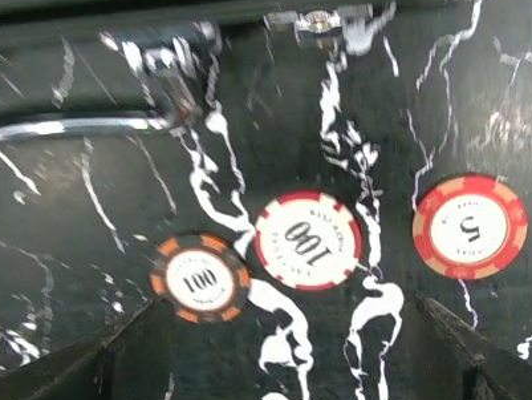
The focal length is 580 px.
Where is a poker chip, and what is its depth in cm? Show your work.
Position in the image: (471, 217)
Edge pixels: (419, 252), (520, 202)
Apparent size = sqrt((520 - 419)**2 + (252 - 202)**2) = 113 px
Physical size ~ 3.9 cm
Depth = focal length * physical size / apparent size = 580 * 3.9 / 113 = 20.0 cm
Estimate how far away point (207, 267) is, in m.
0.225
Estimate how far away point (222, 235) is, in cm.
22.1
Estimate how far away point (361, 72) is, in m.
0.188
